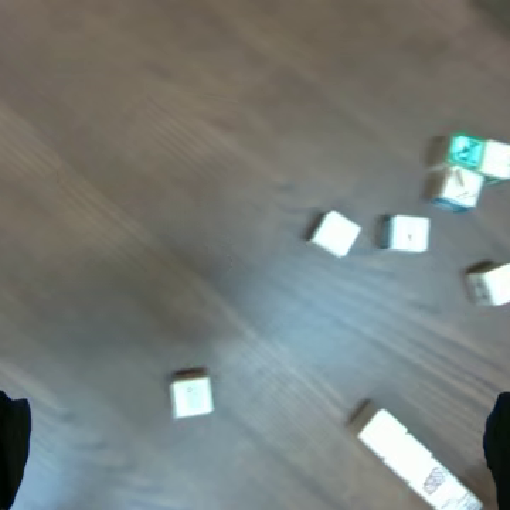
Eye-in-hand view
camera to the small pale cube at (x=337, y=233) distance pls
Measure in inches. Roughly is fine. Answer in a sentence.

The small pale cube at (x=337, y=233) lies at roughly 16 in from the camera.

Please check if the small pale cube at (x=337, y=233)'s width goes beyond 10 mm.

yes

